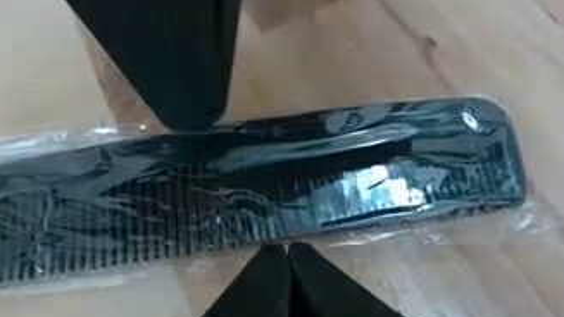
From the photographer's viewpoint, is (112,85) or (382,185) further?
(112,85)

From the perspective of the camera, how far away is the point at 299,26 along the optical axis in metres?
0.15

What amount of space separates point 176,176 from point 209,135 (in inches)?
0.49

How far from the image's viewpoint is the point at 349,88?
0.14 m

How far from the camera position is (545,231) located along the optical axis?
119 mm

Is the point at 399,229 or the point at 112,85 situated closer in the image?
the point at 399,229

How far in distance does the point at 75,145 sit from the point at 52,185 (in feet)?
0.04

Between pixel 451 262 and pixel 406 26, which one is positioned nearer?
pixel 451 262

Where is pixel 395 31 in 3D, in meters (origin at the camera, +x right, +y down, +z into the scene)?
(0.028, -0.032, 0.146)

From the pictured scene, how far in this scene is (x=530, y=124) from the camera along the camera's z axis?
131 mm

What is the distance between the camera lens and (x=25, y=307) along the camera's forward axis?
115mm

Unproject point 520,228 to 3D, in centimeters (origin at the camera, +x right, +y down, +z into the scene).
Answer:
(4.9, 1.4, 11.9)

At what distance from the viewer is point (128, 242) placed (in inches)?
4.67

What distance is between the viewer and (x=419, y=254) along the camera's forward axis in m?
0.12

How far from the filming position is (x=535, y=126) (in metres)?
0.13

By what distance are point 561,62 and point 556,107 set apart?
1.3 cm

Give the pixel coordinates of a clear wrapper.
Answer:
(242, 204)
